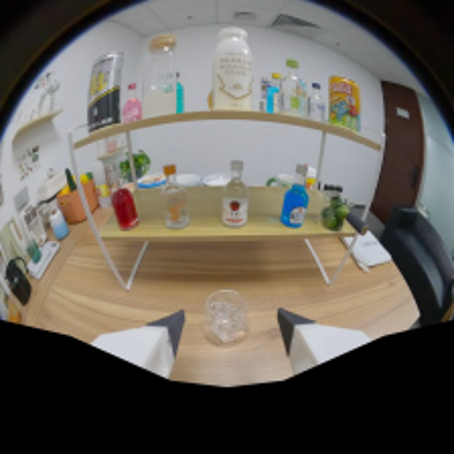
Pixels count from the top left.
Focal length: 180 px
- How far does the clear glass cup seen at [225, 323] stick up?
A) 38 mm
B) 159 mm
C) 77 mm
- C
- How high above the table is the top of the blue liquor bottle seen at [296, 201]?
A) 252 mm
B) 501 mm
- A
